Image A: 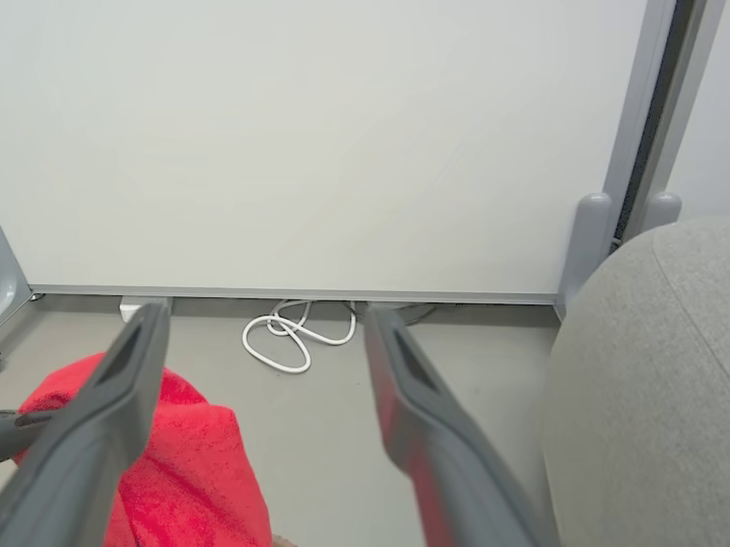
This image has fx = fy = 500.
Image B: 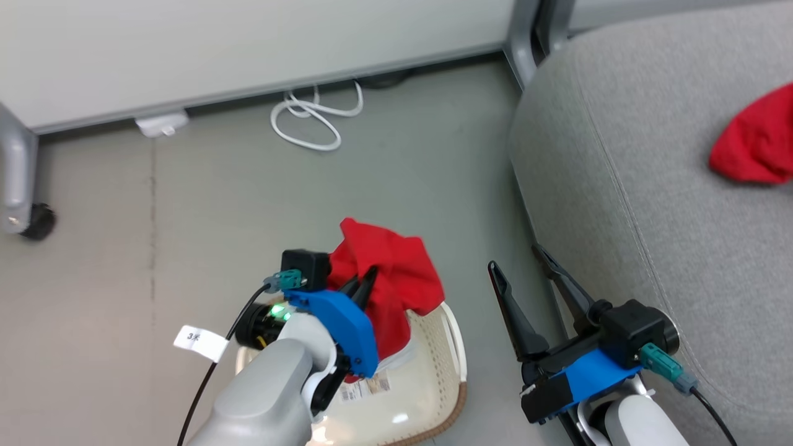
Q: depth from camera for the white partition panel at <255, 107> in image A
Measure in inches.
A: Around 25.4in.
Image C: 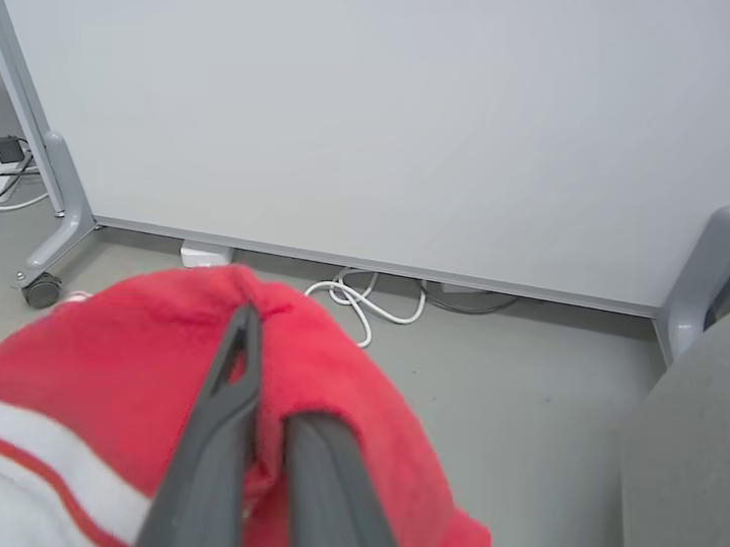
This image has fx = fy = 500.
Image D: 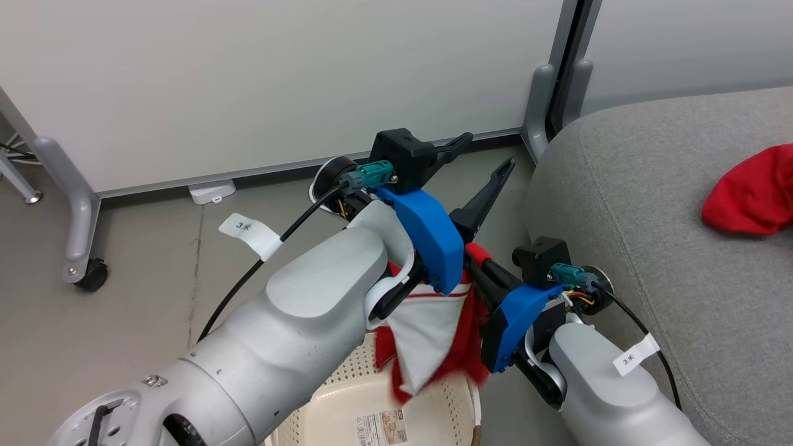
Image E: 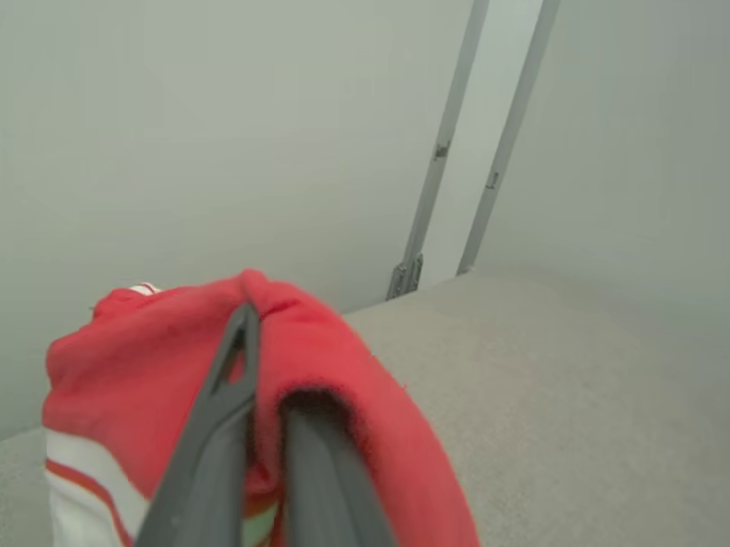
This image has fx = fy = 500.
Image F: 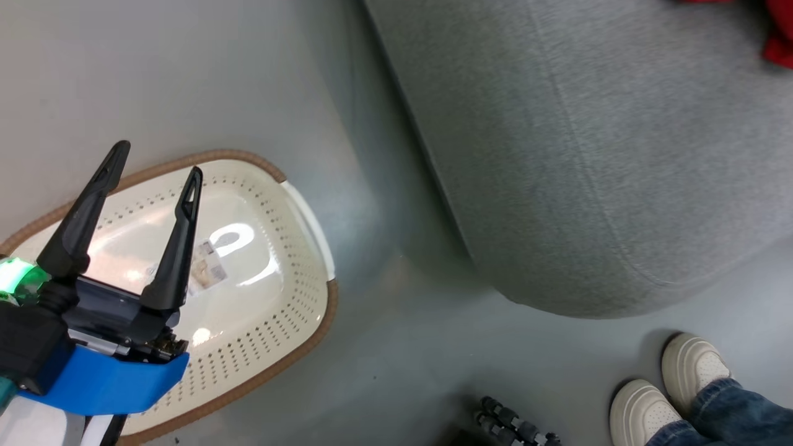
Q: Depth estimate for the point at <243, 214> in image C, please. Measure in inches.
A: Depth: 30.3in.
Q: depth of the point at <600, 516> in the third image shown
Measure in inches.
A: Somewhere near 22.5in.
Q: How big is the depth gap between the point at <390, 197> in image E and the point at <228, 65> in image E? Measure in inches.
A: Looks like 17.6in.
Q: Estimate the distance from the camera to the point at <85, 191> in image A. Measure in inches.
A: Its depth is about 28.3in.
